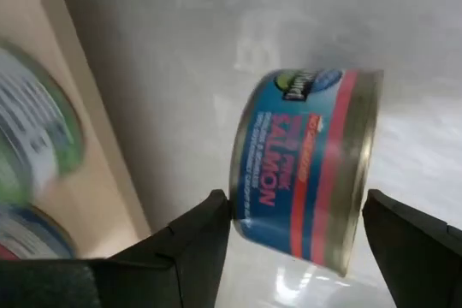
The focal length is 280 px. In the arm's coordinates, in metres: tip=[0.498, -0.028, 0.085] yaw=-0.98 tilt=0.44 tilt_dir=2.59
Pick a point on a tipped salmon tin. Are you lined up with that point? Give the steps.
Tipped salmon tin: at (307, 167)
Going straight down, the gripper lands at: (296, 204)
Error right in the picture ≈ 0.006 m
Error up in the picture ≈ 0.025 m
Picture right, in the arm's axes = (cos(yaw), sin(yaw)) = (cos(-0.98), sin(-0.98)) = (0.557, -0.830)
Picture up, in the arm's axes = (-sin(yaw), cos(yaw)) = (0.830, 0.557)
Move = error right × picture right + error up × picture up = 0.006 × (0.557, -0.830) + 0.025 × (0.830, 0.557) = (0.024, 0.009) m
Target = tip + move = (0.498, -0.028) + (0.024, 0.009) = (0.522, -0.019) m
Length of the move = √(0.024² + 0.009²) = 0.026 m
Lined up (within 0.02 m)? 0.026 ≥ 0.02, so no
